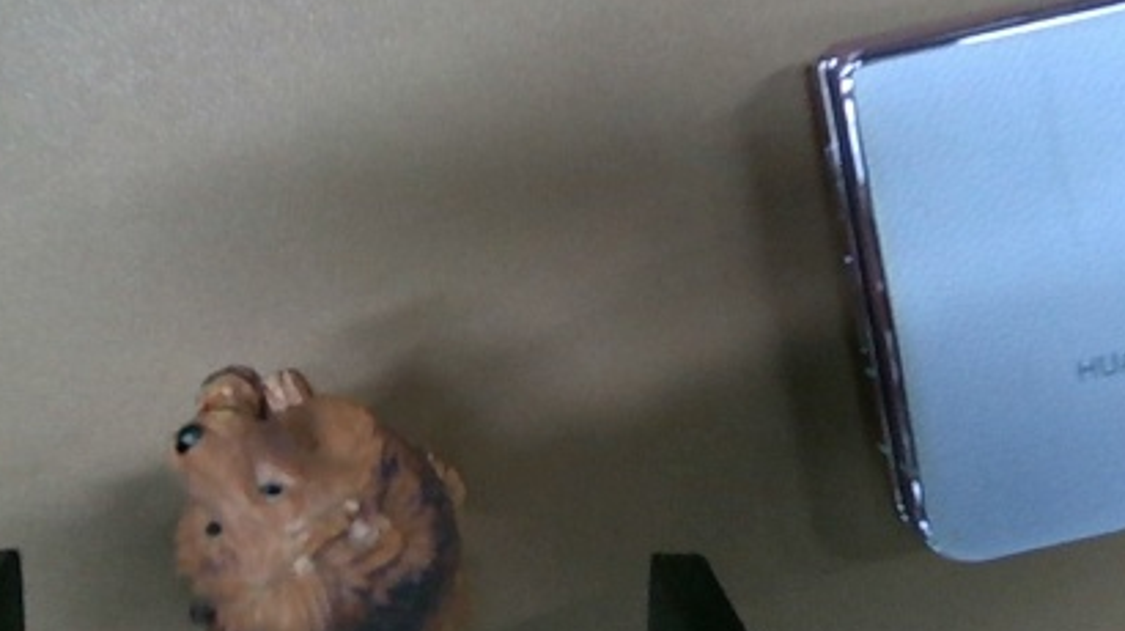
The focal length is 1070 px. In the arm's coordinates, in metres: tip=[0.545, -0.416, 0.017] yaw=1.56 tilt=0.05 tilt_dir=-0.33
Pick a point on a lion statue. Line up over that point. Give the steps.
Lion statue: at (322, 561)
Spot straight below the gripper: (339, 578)
Offset right in the image: about 0.002 m
Offset up in the image: about 0.022 m
Image right, in the arm's axes = (cos(yaw), sin(yaw)) = (cos(1.56), sin(1.56)) = (0.011, 1.000)
Image up, in the arm's axes = (-sin(yaw), cos(yaw)) = (-1.000, 0.011)
Move = offset right * image right + offset up * image up = 0.002 * (0.011, 1.000) + 0.022 * (-1.000, 0.011) = (-0.022, 0.002) m
New position = tip + move = (0.545, -0.416) + (-0.022, 0.002) = (0.523, -0.414) m
Distance to move = sqrt((-0.022)^2 + 0.002^2) = 0.022 m
Lined up to begin with (within 0.02 m)? 0.022 >= 0.02, so no
